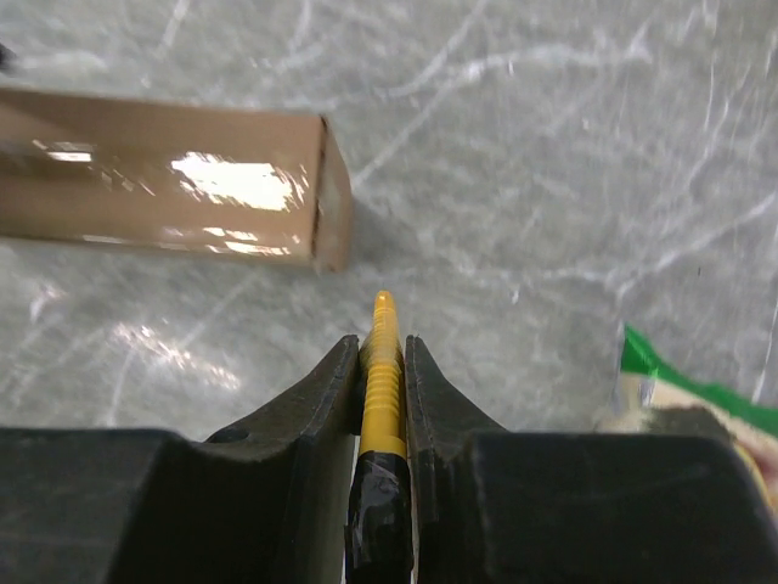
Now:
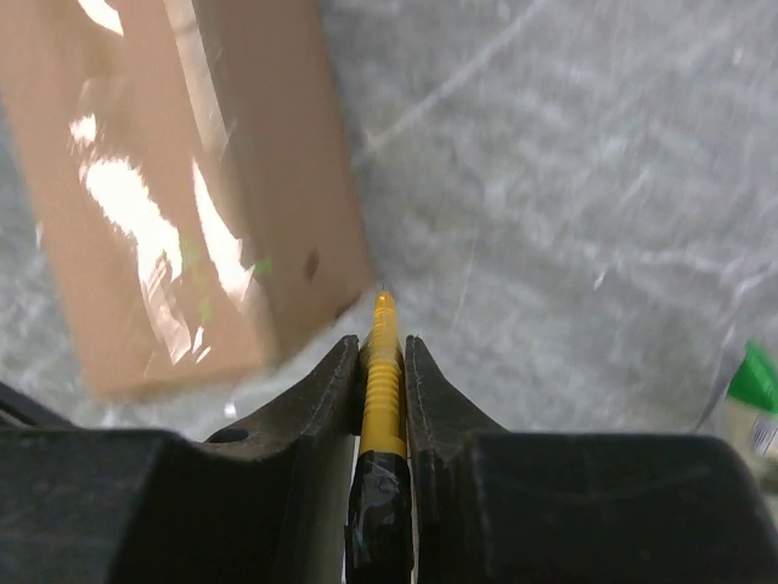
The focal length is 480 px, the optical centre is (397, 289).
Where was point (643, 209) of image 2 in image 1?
[539, 239]
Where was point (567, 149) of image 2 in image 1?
[475, 199]
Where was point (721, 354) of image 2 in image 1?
[616, 344]
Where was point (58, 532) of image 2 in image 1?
on the gripper
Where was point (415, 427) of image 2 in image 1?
on the gripper
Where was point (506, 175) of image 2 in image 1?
[432, 223]
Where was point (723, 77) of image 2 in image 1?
[579, 139]
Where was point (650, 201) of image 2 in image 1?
[543, 232]
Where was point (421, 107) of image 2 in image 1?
[360, 177]
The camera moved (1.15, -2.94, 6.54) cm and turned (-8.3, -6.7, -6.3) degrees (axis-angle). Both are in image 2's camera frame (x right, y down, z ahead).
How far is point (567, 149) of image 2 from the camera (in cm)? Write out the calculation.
In image 1: (475, 199)
Lens distortion: small
With the camera's turn undone = (475, 199) rotated by (8.3, 6.7, 6.3) degrees = (552, 134)
Parallax in x = 552 − 567 = -15 px
Pixels from centre = 552 − 397 = 155 px
Depth = (focal length × move right − pixels from centre × move ahead) ÷ parallax = (480 × 1.15 − 155 × 6.54) ÷ (-15) = (552 − 1013.7) ÷ (-15) = -461.7 ÷ (-15) = 30.8 cm
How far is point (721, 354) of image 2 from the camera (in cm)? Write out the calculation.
In image 1: (616, 344)
Lens distortion: small
With the camera's turn undone = (616, 344) rotated by (8.3, 6.7, 6.3) degrees = (681, 304)
Parallax in y = 304 − 354 = -50 px
Pixels from centre = 304 − 289 = 15 px
Depth = (focal length × move down − pixels from centre × move ahead) ÷ parallax = (480 × (-2.94) − 15 × 6.54) ÷ (-50) = (-1411.2 − 98.1) ÷ (-50) = -1509.3 ÷ (-50) = 30.2 cm
